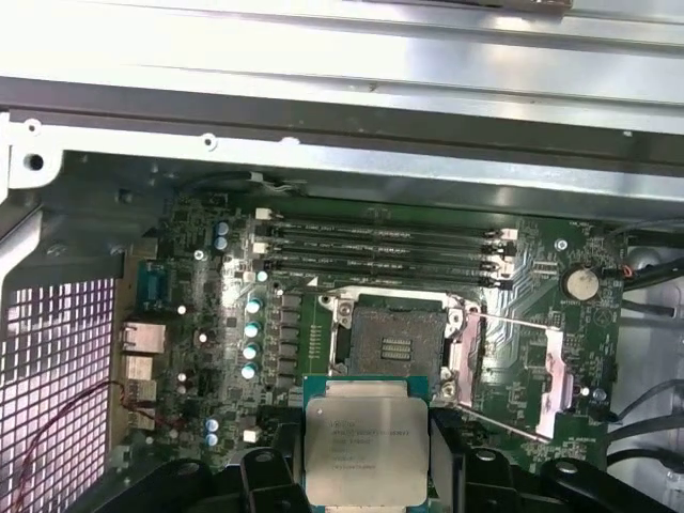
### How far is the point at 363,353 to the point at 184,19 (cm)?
Straight line: 25.5 centimeters.

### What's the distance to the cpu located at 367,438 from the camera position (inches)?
Roughly 5.8 inches from the viewpoint.

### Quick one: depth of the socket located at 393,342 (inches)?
10.6 inches, roughly.

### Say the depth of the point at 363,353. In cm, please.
I'd estimate 27.0 centimeters.

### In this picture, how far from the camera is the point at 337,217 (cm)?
Roughly 26.8 centimeters.

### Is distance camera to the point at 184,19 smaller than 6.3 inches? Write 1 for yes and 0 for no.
0

